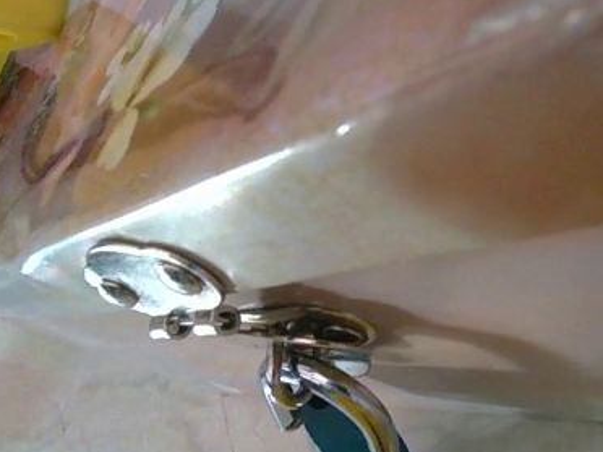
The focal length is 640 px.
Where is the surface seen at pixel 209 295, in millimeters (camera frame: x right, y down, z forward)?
(-9, 7, 64)

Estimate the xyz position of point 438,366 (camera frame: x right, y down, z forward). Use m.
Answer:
(0.019, 0.020, 0.087)

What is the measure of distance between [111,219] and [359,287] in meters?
0.03

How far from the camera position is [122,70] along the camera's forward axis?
0.09 m

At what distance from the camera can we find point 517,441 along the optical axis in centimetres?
11.1

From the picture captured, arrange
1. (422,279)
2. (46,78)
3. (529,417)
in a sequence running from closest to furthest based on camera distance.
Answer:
(422,279) < (529,417) < (46,78)

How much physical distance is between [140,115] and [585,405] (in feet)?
0.25

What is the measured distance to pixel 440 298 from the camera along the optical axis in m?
0.06

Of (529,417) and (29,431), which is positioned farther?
(29,431)

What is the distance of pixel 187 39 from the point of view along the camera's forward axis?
7.2cm

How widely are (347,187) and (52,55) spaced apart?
11.4 cm

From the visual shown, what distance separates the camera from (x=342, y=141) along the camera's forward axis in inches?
1.65

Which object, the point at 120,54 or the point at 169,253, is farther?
the point at 120,54

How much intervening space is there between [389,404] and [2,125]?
10.5cm

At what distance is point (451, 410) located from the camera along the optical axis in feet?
0.41

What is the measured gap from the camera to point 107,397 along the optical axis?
25.4 centimetres

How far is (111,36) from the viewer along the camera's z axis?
0.10 meters

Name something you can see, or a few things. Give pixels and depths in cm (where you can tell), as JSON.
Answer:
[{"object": "small metal ring", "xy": [302, 328]}, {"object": "latch plate", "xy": [156, 279], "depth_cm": 6.6}]
